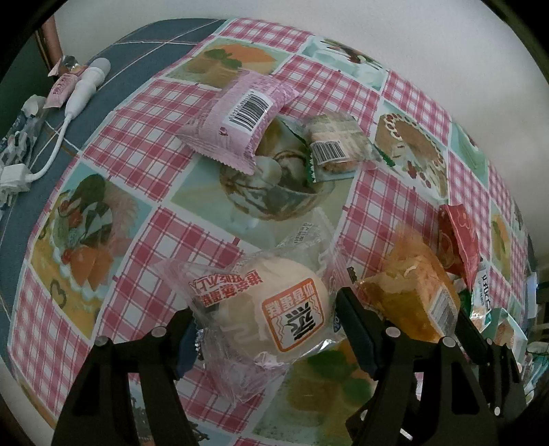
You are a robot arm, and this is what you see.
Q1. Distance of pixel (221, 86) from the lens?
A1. approx. 16.9 centimetres

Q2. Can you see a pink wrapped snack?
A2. yes

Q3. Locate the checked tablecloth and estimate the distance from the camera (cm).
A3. (144, 144), 14.0 centimetres

